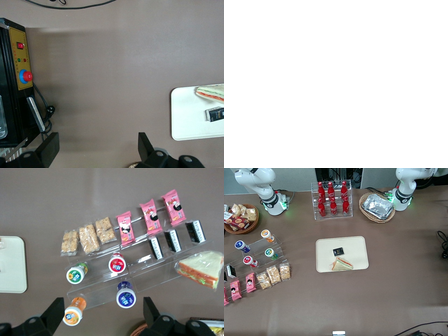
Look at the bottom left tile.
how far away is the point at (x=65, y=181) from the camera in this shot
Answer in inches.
About 22.3 inches
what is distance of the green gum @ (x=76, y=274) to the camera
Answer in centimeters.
About 44.1 centimeters
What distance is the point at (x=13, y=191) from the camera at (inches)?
About 22.9 inches
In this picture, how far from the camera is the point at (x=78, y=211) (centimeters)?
About 58.1 centimeters
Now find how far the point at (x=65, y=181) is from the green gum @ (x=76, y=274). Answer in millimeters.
About 399 millimeters
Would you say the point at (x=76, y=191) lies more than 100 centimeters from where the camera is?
No
